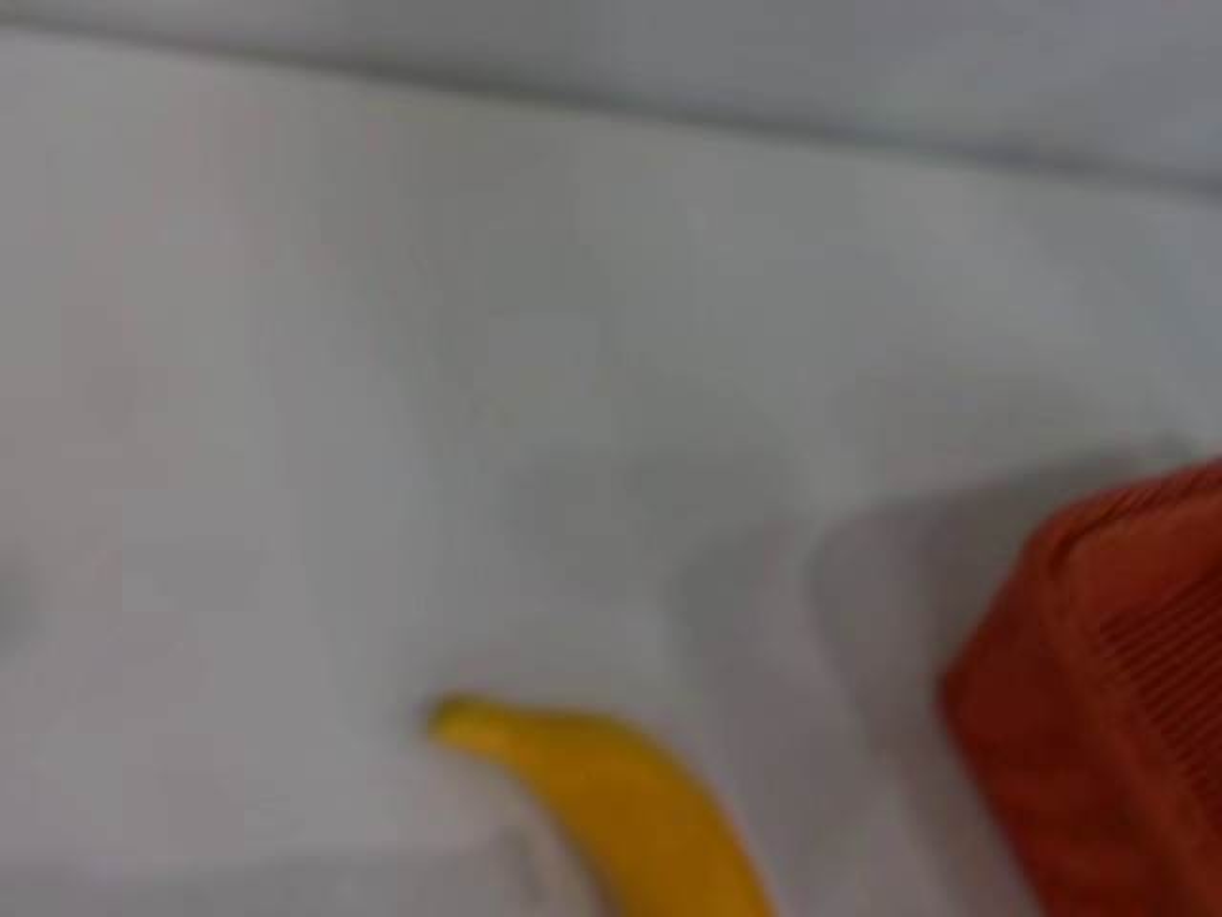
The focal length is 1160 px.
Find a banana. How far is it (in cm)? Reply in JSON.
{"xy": [621, 803], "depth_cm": 35.0}
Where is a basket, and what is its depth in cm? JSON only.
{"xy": [1108, 688], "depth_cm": 34.4}
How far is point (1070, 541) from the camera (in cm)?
37.2
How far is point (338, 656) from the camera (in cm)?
35.1
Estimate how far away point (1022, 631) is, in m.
0.373
